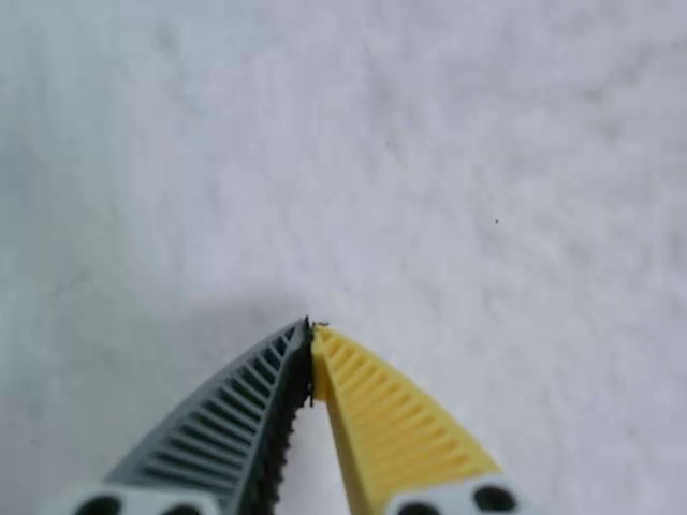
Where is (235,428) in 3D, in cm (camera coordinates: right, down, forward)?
(-1.8, 3.2, 8.9)

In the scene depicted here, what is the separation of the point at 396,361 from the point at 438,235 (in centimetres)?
3.6

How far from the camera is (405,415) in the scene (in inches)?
3.75

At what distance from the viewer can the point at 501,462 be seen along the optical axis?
13.0 centimetres

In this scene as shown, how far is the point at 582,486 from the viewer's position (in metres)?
0.129

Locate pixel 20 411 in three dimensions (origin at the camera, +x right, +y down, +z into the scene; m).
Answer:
(-0.086, 0.044, 0.134)

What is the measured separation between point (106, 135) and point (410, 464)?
0.118 m

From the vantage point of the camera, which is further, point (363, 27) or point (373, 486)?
point (363, 27)

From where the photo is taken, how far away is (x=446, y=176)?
136 millimetres

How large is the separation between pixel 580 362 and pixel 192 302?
0.349 feet

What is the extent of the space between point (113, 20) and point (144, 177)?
4.8cm

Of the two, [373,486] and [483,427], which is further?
[483,427]

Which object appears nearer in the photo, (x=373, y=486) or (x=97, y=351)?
(x=373, y=486)

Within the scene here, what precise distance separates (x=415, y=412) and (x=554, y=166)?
0.267 ft

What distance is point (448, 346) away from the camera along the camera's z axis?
0.133 metres

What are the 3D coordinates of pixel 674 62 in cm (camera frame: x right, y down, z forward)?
(9.6, -5.4, 13.8)

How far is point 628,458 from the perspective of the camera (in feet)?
0.424

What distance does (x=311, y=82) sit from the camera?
0.139 m

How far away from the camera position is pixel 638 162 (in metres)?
0.135

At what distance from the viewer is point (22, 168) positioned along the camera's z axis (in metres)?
0.140

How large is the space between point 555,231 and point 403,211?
1.65 inches
